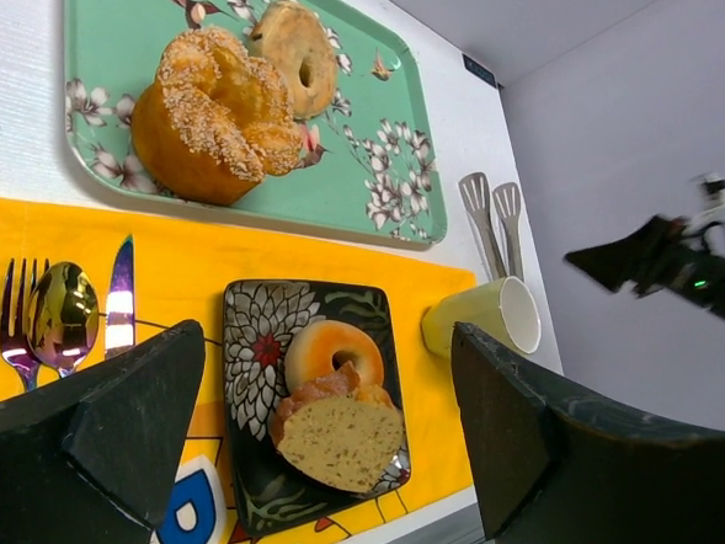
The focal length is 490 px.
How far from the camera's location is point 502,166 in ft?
2.78

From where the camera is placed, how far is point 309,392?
36.2 centimetres

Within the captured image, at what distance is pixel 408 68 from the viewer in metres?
0.69

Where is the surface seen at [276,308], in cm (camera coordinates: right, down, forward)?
(-7.3, 3.1, 40.9)

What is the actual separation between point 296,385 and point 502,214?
0.53 m

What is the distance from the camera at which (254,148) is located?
1.171ft

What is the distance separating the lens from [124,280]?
0.34 m

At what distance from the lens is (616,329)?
2.652ft

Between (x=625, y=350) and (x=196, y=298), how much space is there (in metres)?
0.71

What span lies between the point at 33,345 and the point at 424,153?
51.4 cm

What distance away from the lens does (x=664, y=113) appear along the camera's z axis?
0.78 metres

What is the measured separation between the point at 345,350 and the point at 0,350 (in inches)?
9.61

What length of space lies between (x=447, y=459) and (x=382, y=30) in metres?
0.55

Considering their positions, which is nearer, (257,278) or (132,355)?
(132,355)

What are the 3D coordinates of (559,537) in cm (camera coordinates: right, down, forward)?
(3.2, 4.3, 7.8)

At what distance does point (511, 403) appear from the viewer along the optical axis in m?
0.10

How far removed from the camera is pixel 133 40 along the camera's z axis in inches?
15.49

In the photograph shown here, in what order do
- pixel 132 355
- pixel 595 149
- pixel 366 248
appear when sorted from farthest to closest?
pixel 595 149, pixel 366 248, pixel 132 355

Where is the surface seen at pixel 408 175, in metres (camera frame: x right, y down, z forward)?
(0.058, -0.124, 0.624)

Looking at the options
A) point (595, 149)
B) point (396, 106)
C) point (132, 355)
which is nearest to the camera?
point (132, 355)

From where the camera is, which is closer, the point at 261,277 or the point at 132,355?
the point at 132,355

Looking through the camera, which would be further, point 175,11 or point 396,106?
point 396,106

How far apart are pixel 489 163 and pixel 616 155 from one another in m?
0.22
